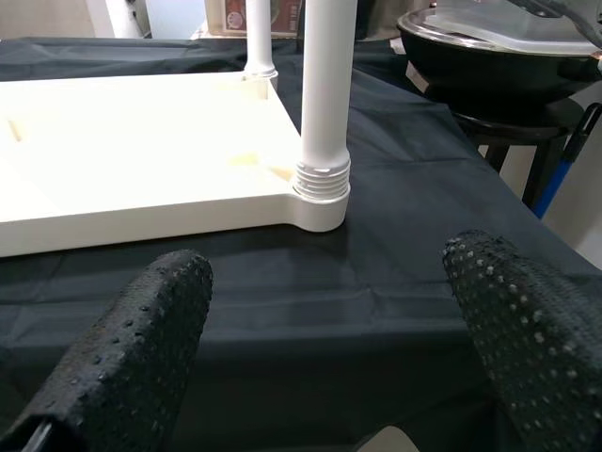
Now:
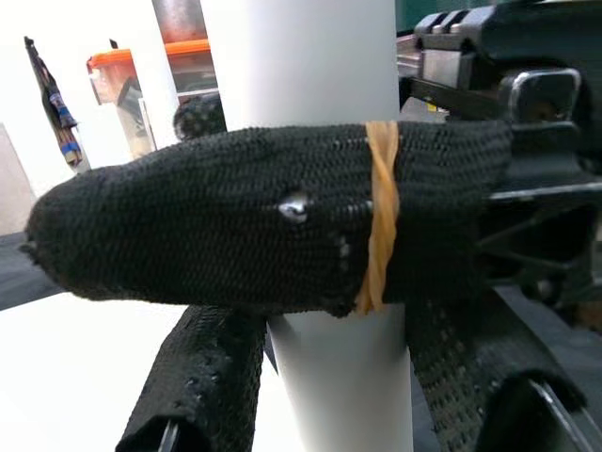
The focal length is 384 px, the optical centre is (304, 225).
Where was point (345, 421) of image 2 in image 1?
[316, 53]
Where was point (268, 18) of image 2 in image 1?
out of view
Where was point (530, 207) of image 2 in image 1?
out of view
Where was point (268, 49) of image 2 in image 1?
out of view
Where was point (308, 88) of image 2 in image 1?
out of view
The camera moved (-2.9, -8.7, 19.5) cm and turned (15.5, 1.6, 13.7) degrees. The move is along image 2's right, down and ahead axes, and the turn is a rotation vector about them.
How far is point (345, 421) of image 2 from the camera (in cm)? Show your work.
Match in image 1: (316, 53)
Lens distortion: small
With the camera's turn undone = (316, 53) rotated by (-15.5, -1.6, -13.7) degrees = (279, 169)
Parallax in y = 169 - 421 = -252 px
Pixels from centre = 169 - 225 = -56 px
Depth = (focal length × move down - pixels from centre × move ahead) / parallax = (384 × (-8.7) - (-56) × 19.5) / (-252) = (-3340.8 - (-1092)) / (-252) = -2248.8 / (-252) = 8.9 cm
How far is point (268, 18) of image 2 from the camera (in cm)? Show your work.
Match in image 1: out of view, so can't triangulate
Depth ≈ 6.0 cm
